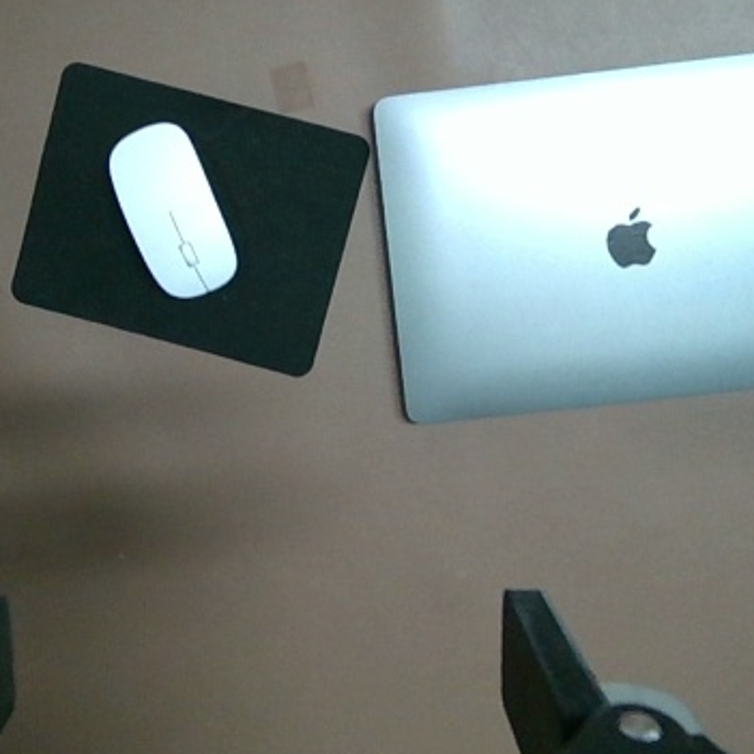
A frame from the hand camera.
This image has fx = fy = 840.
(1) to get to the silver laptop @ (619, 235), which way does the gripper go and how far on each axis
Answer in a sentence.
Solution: To touch the silver laptop @ (619, 235), the robot must shift its gripper 20 centimeters right, 7 centimeters up and 37 centimeters forward.
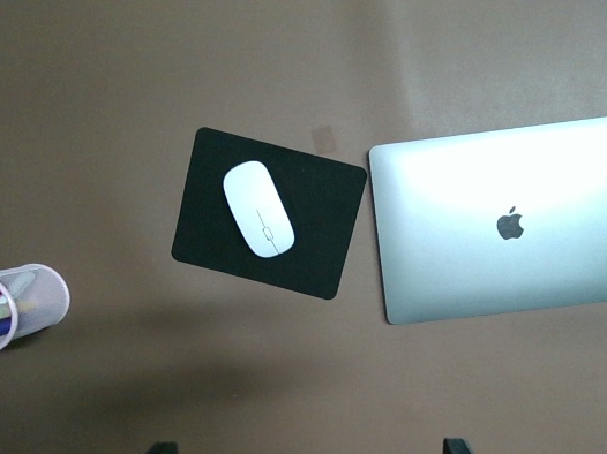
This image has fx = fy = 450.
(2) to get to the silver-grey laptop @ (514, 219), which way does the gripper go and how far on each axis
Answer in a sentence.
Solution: To touch the silver-grey laptop @ (514, 219), the robot must shift its gripper 21 centimeters right, 10 centimeters up and 36 centimeters forward.
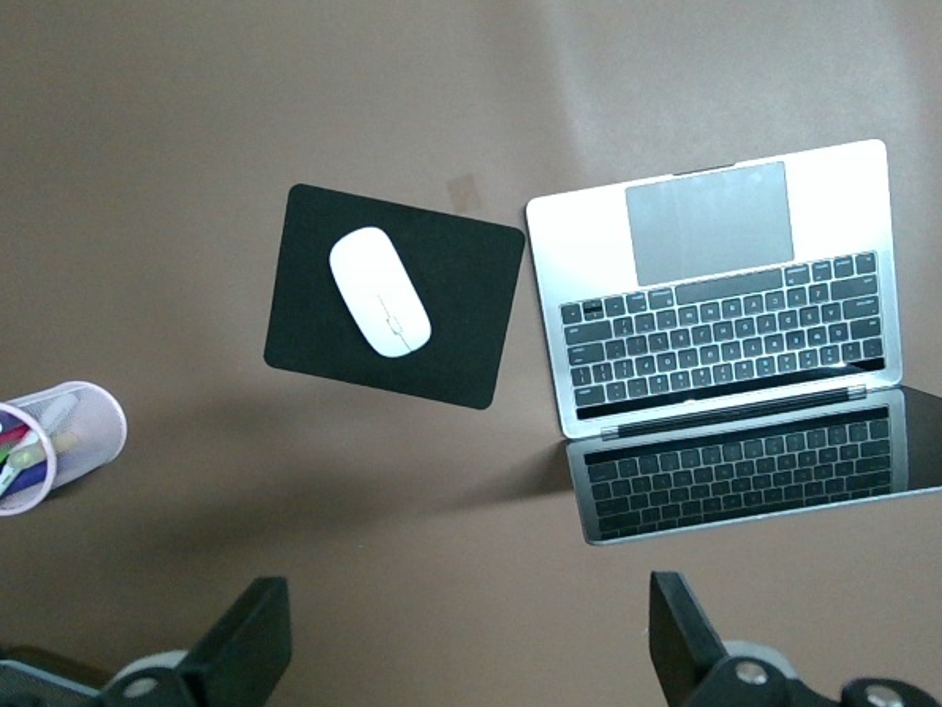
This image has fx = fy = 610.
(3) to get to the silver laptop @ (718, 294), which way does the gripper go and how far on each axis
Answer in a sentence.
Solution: To touch the silver laptop @ (718, 294), the robot must shift its gripper 19 centimeters right, 8 centimeters up and 36 centimeters forward.
